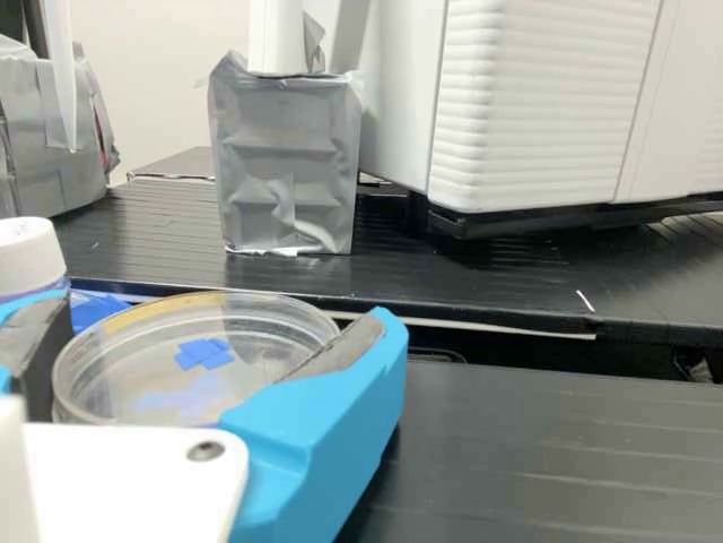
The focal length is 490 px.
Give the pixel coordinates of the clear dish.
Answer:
[76, 398]

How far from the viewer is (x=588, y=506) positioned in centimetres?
13.6

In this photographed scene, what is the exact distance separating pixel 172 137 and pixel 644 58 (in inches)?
35.06

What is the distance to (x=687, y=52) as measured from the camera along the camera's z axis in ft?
1.06

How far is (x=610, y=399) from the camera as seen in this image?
0.18 metres

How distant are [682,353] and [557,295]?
71 millimetres

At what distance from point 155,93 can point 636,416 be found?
1.02 meters

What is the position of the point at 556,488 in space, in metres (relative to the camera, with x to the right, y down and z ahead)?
(0.054, 0.062, 0.141)

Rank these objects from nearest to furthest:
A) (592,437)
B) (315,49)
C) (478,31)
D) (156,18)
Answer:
(592,437), (478,31), (315,49), (156,18)

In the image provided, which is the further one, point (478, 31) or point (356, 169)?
point (356, 169)

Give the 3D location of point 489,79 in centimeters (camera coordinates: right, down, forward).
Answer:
(6.8, -10.5, 27.1)

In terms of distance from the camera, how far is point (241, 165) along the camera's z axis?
316mm

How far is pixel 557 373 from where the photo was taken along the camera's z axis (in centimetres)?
19.5

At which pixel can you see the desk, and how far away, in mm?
(541,464), 150 mm

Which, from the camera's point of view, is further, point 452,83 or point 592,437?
point 452,83

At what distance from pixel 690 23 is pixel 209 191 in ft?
1.35

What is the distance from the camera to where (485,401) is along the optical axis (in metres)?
0.18

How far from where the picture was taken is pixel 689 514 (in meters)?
0.14

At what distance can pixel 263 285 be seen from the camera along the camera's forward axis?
28.6cm
